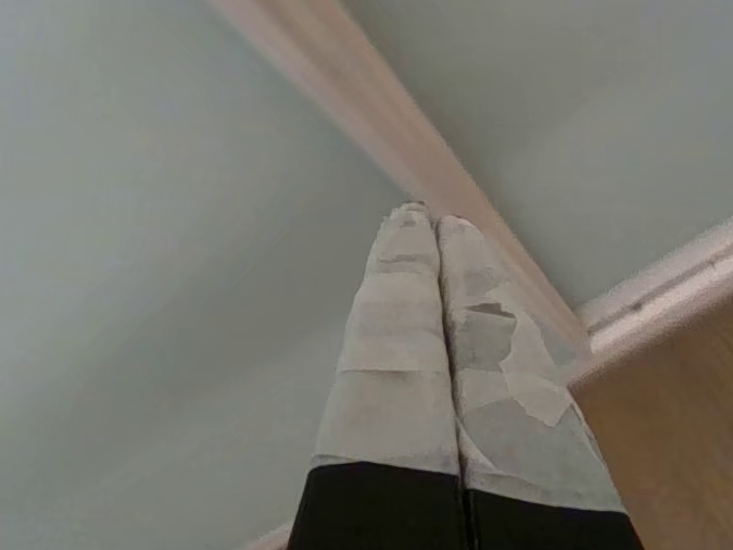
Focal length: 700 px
Looking through the camera, pixel <616, 422> is about 82.0cm away.
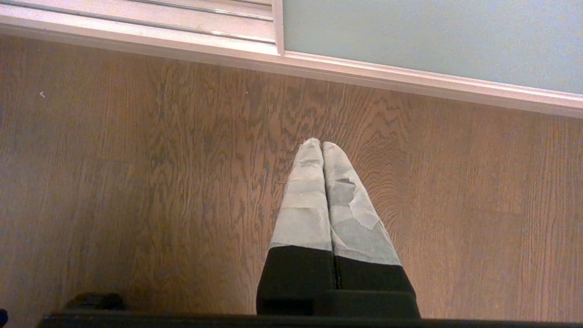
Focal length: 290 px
Looking through the camera, pixel <36, 81> is about 60.6cm away.
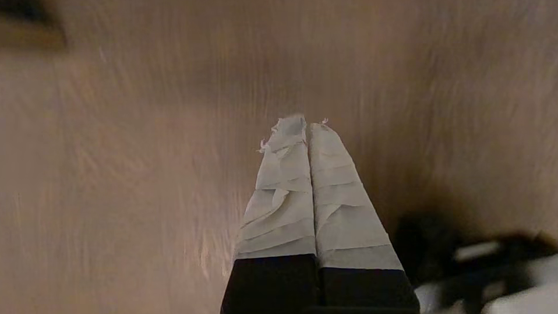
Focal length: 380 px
Looking through the camera, pixel <292, 98> is about 72.3cm away.
